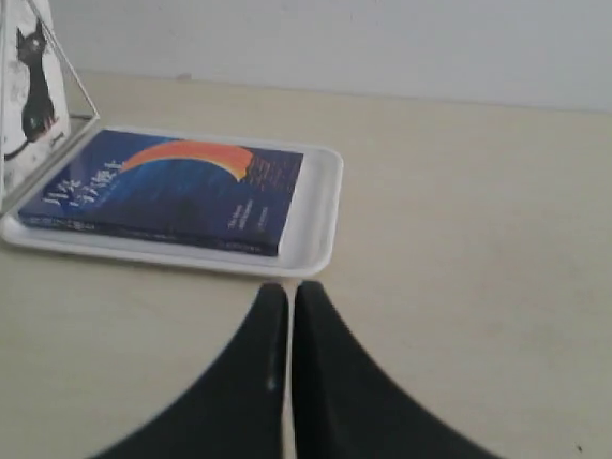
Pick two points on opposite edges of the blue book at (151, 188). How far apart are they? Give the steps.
Real span ≈ 21.1 cm
Edge pixels: (55, 176), (289, 205)
Span in the image = √((289 - 55)² + (205 - 176)²) = 236 px
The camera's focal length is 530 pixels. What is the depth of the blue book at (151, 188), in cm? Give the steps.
Distance from the camera = focal length × real span / span in the image = 530 × 21.1 / 236 = 47.4 cm
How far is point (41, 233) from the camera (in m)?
0.415
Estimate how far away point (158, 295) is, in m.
0.366
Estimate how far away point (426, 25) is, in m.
0.620
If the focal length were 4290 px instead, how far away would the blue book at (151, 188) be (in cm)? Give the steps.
Distance from the camera = focal length × real span / span in the image = 4290 × 21.1 / 236 = 383.6 cm
